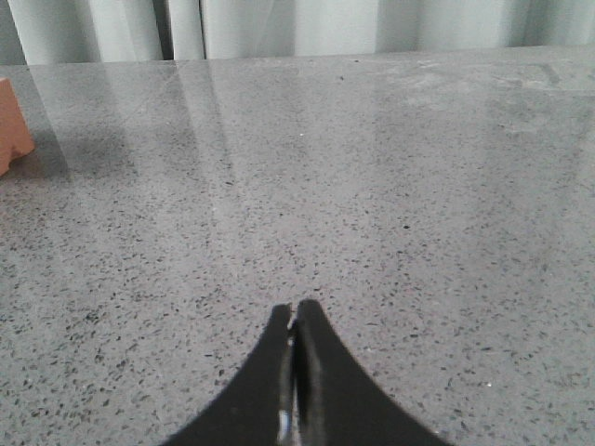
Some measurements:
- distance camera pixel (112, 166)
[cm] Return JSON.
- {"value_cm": 35}
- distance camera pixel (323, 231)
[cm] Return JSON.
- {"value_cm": 27}
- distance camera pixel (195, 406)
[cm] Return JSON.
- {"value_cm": 17}
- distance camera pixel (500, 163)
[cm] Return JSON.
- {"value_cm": 33}
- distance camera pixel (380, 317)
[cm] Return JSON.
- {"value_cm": 21}
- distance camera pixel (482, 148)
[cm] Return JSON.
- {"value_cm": 35}
